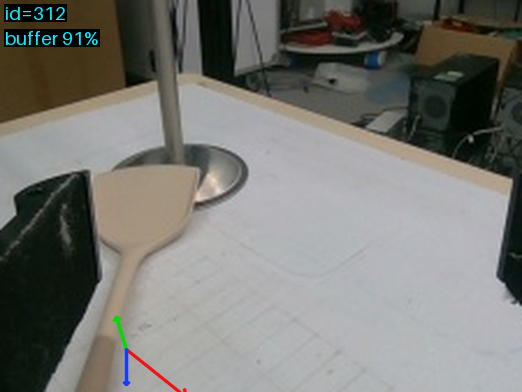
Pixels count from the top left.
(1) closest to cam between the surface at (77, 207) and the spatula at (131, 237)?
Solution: the surface at (77, 207)
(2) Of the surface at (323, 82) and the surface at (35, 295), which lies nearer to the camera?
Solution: the surface at (35, 295)
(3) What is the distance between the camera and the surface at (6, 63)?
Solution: 73.7 in
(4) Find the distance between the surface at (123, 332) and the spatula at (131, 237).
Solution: 3.9 in
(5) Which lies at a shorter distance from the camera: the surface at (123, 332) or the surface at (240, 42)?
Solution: the surface at (123, 332)
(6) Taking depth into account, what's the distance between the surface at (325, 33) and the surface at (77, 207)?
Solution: 125.0 in
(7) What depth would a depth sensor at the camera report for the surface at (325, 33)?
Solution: 120.9 in
